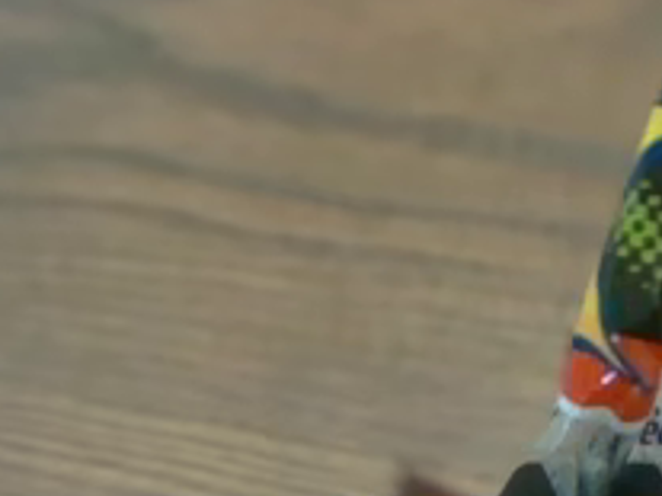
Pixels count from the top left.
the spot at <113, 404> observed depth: 32 cm.
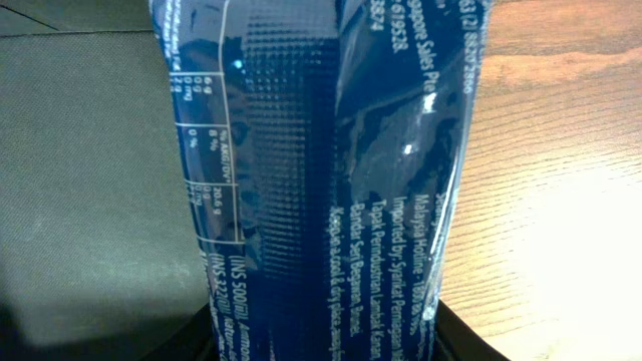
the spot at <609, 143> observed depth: 21 cm.
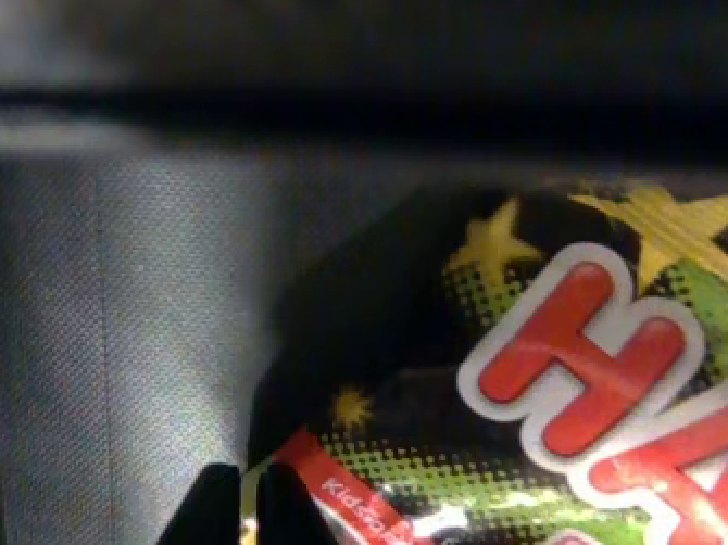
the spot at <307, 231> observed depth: 9 cm.
